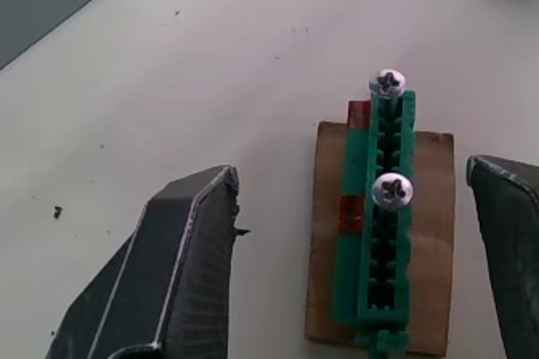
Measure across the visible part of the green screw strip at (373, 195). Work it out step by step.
True size ≈ 4.4 cm
Endpoints: (369, 356), (377, 98)
Apparent size = √((377 - 369)² + (356 - 98)²) = 258 px
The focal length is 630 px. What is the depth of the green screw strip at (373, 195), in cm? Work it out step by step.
Distance from the camera = focal length · true size / apparent size = 630 · 4.4 / 258 = 10.7 cm
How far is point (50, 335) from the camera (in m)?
0.113
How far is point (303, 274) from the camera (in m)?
0.115
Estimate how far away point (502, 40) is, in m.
0.137
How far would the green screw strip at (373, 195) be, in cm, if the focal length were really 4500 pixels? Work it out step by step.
Distance from the camera = focal length · true size / apparent size = 4500 · 4.4 / 258 = 76.7 cm
